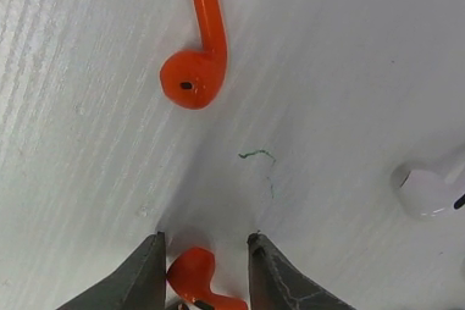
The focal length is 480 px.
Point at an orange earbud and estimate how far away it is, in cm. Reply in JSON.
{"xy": [191, 75], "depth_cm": 12.0}
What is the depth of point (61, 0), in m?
0.121
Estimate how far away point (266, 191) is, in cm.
14.6
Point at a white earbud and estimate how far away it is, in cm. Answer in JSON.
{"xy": [426, 197], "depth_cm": 13.8}
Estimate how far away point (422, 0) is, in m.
0.125
